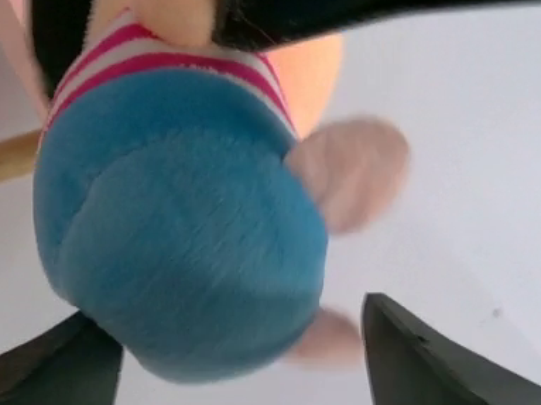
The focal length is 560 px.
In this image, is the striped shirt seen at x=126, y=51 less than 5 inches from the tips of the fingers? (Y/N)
Y

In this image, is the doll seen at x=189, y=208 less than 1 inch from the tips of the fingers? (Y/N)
N

